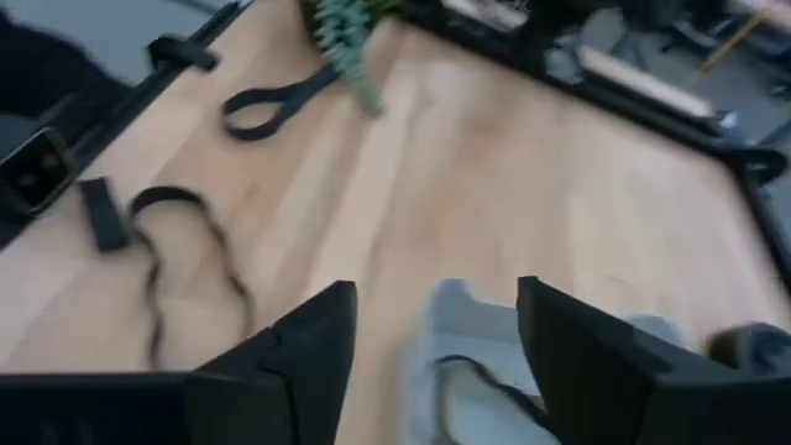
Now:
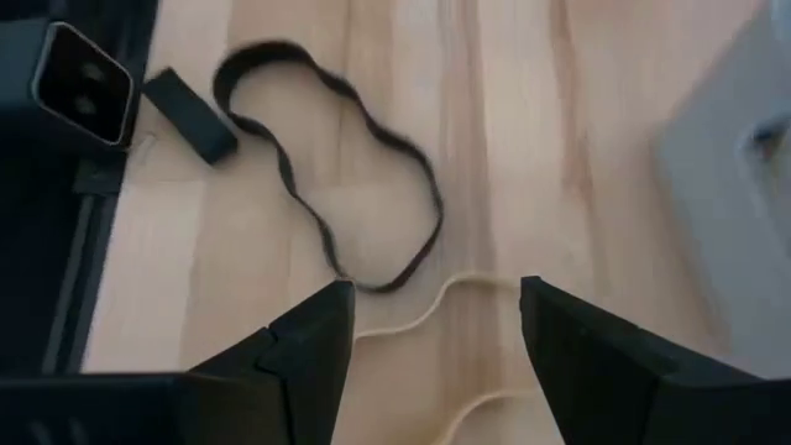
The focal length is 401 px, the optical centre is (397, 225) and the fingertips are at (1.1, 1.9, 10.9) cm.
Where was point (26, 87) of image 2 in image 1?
out of view
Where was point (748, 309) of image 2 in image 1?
out of view
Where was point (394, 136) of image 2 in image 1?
[238, 283]
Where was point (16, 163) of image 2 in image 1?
out of view
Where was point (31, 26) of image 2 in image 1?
[23, 123]
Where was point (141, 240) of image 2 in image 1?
[3, 286]
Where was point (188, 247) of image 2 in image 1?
[41, 302]
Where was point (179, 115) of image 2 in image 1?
[96, 210]
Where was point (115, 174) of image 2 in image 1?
[13, 230]
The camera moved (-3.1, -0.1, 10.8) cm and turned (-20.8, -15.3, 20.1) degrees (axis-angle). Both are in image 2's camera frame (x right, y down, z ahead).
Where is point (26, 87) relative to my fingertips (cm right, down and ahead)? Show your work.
In image 1: out of view, so can't triangulate
Estimated depth ≈ 15.9 cm
Right of the camera ≈ -14.9 cm
Down from the camera ≈ -5.5 cm
Offset = (right, down, depth) - fingertips = (-14.9, -5.5, 15.9) - (1.1, 1.9, 10.9) = (-16.0, -7.4, 5.0) cm
Between the fingers? no
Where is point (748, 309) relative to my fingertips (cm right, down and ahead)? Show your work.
In image 1: out of view, so can't triangulate
Estimated depth ≈ 15.5 cm
Right of the camera ≈ 13.8 cm
Down from the camera ≈ 3.3 cm
Offset = (right, down, depth) - fingertips = (13.8, 3.3, 15.5) - (1.1, 1.9, 10.9) = (12.7, 1.4, 4.6) cm
Between the fingers? no
